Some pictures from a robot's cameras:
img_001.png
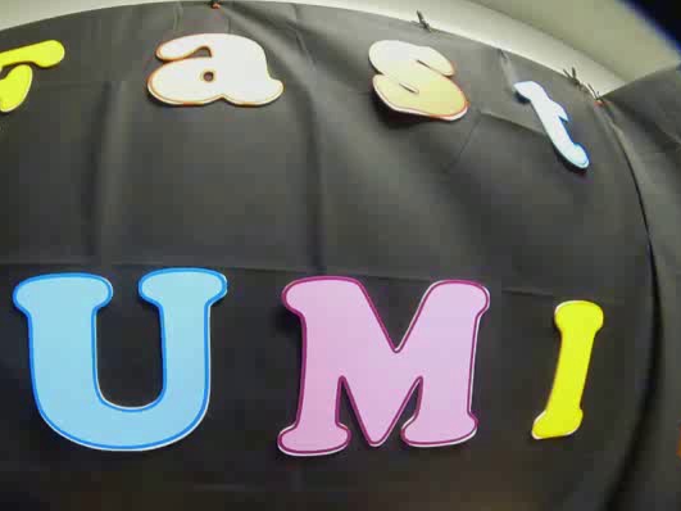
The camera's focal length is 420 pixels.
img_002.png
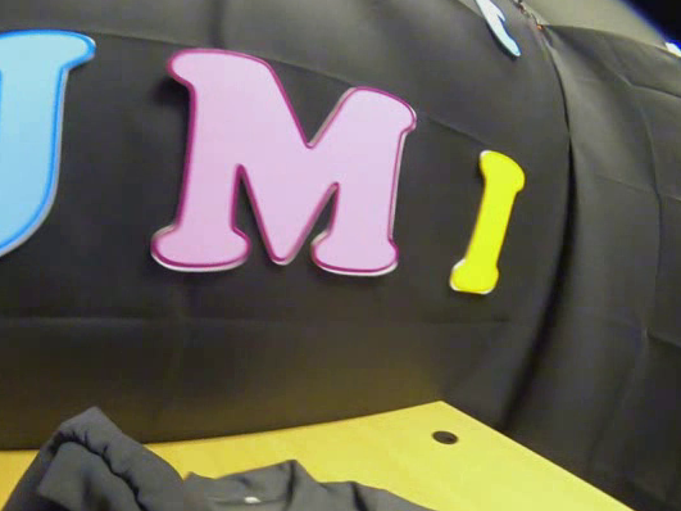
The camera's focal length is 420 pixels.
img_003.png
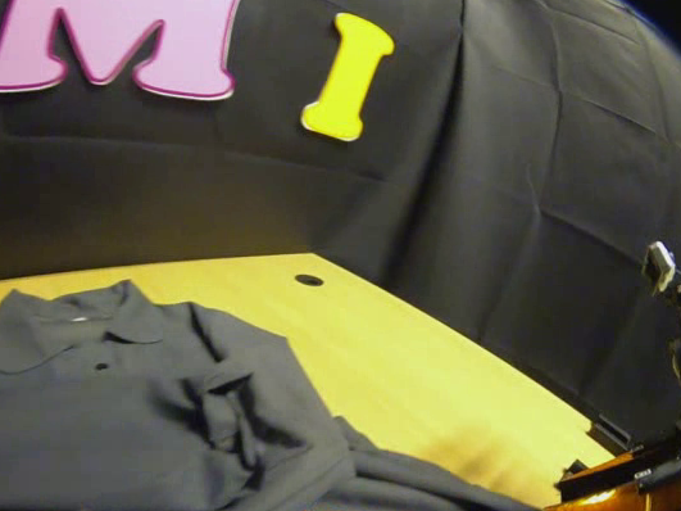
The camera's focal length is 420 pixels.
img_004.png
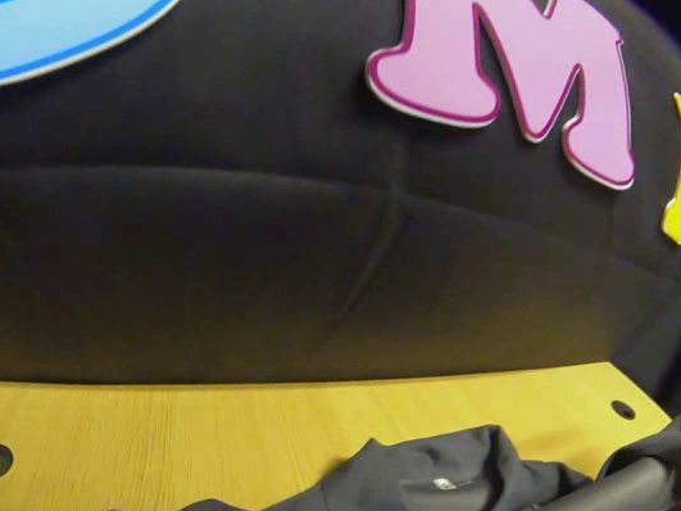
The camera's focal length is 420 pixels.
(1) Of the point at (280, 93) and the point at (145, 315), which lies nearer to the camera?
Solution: The point at (280, 93)
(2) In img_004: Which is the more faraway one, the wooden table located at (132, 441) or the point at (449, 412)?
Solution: The point at (449, 412)
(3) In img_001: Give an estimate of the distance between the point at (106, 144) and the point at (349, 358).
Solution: Approximately 54.7 centimetres
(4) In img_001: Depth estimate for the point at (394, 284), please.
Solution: Approximately 65.7 centimetres
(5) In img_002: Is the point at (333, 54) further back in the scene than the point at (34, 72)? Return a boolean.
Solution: True
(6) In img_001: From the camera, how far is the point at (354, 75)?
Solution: Approximately 73.7 centimetres
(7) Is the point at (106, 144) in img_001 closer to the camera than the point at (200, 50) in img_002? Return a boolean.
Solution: False
